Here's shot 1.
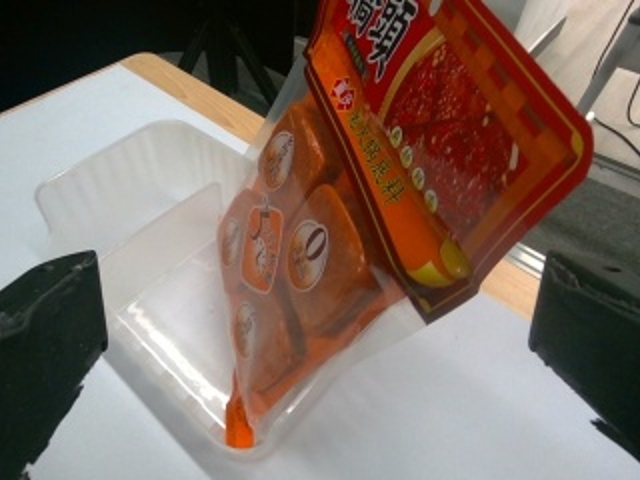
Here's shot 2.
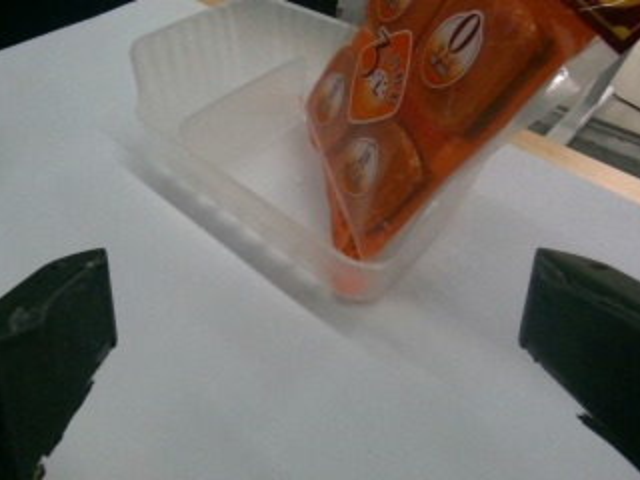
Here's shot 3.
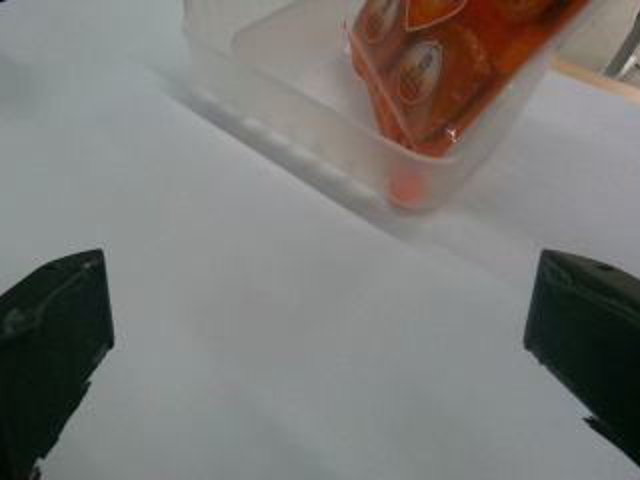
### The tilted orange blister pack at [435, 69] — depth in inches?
10.0 inches.

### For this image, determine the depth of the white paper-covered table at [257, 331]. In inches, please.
8.7 inches.

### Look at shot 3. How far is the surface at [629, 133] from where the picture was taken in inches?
13.2 inches.

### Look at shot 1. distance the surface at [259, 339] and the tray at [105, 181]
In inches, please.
7.3 inches.

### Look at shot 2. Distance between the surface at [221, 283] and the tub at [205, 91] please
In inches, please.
6.9 inches.

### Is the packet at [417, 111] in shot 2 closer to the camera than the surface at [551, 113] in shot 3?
Yes.

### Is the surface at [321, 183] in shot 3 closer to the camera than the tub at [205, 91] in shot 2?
Yes.

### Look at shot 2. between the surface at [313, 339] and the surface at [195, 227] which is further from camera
The surface at [195, 227].

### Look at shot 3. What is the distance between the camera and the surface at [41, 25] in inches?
15.8 inches.

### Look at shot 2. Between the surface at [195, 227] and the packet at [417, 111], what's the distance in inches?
6.6 inches.

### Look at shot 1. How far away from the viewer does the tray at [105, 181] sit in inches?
12.8 inches.

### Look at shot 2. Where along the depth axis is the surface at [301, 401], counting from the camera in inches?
9.2 inches.

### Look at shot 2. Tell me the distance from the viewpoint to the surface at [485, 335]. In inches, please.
10.6 inches.

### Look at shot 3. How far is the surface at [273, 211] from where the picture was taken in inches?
10.7 inches.

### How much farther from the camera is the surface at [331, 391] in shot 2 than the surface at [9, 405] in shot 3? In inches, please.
7.2 inches.

